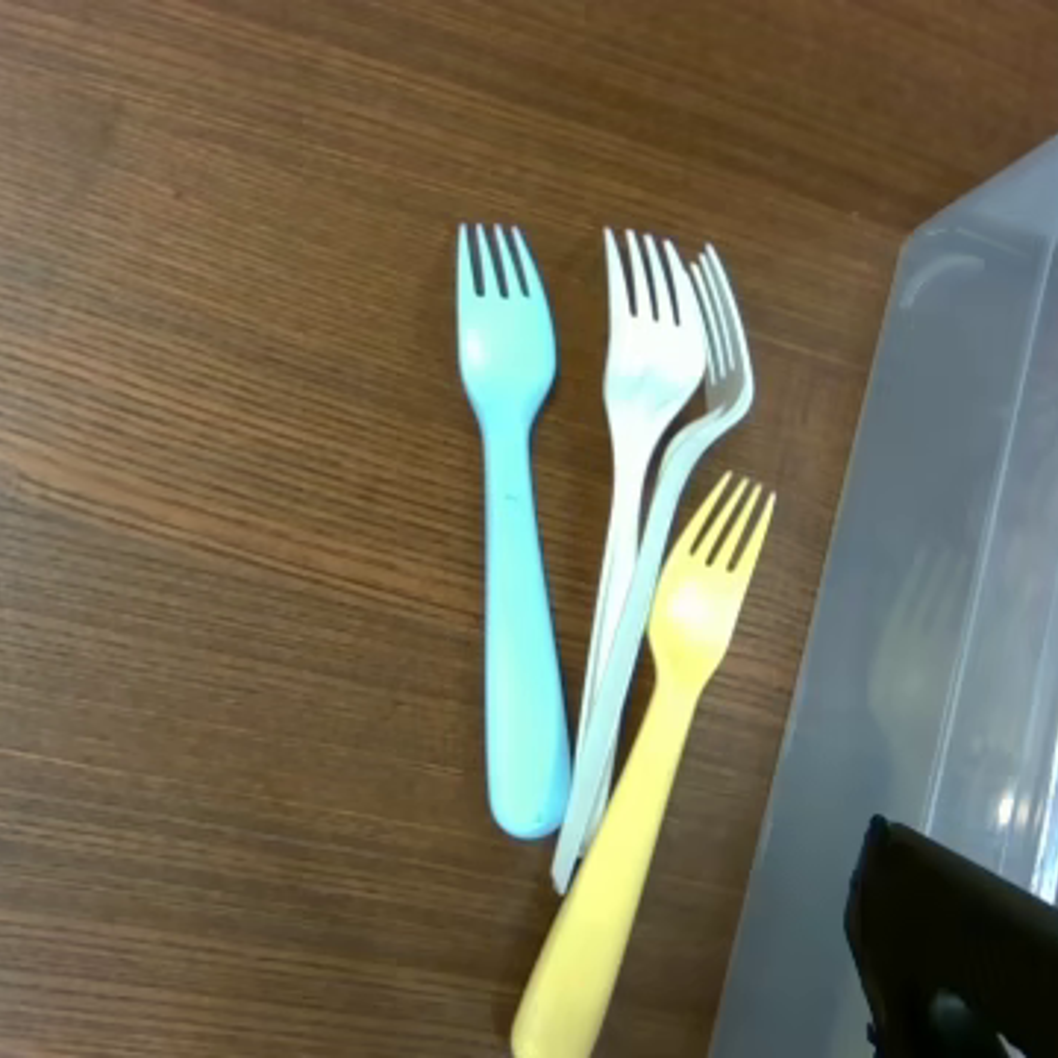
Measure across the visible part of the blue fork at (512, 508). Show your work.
True span ≈ 15.9 cm
Edge pixels: (502, 226), (524, 840)
Span in pixels = √((524 - 502)² + (840 - 226)²) = 614 px
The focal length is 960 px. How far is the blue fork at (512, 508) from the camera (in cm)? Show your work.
Distance from the camera = focal length · true span / span in pixels = 960 · 15.9 / 614 = 24.9 cm
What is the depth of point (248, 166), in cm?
24.2
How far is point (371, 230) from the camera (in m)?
0.248
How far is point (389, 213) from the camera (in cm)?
24.9
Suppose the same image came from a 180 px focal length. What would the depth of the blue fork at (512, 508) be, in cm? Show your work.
Distance from the camera = focal length · true span / span in pixels = 180 · 15.9 / 614 = 4.7 cm
